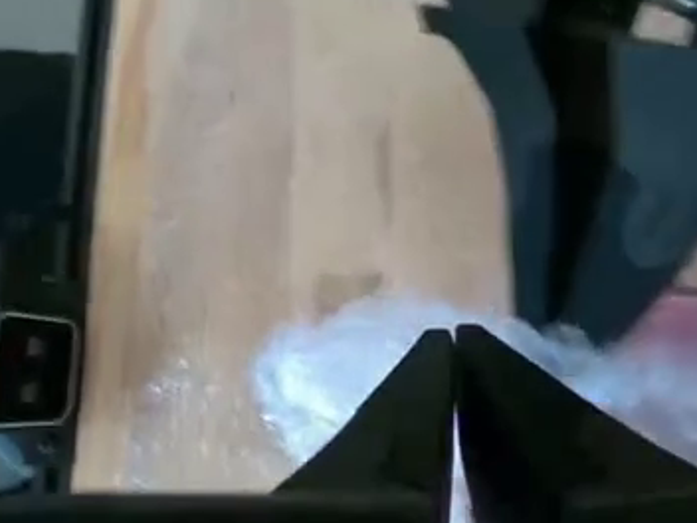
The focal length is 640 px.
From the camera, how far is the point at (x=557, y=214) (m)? The depth is 0.139 m.
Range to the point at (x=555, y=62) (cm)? 12.7 cm, roughly.
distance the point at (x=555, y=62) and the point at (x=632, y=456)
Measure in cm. approx 9.1 cm
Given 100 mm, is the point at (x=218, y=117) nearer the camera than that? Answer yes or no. No.
